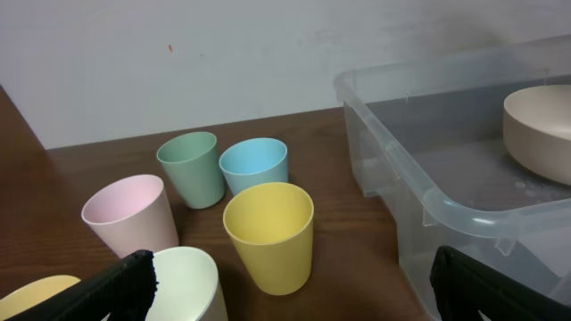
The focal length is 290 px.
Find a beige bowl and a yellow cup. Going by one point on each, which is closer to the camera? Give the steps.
Beige bowl: pixel (538, 105), depth ≈ 37.4 cm
Yellow cup: pixel (268, 213), depth ≈ 28.5 cm
Comparison: 28.5 < 37.4
Answer: yellow cup
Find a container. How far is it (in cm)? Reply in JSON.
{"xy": [403, 97], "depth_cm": 37.2}
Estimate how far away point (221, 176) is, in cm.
38.8
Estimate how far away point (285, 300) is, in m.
0.26
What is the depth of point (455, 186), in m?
0.35
